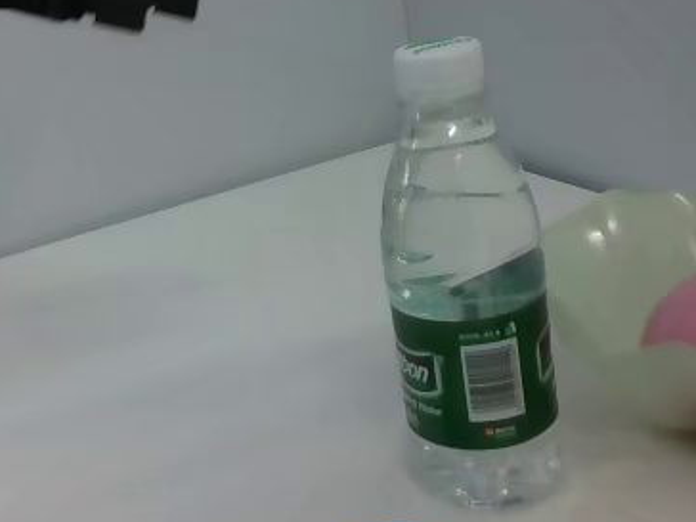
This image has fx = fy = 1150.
Looking through the camera, the bottle is about 17 inches away.
From where the picture was taken, the plate is about 22 inches away.
To fit around the bottle, the fingers should spread 2 inches.
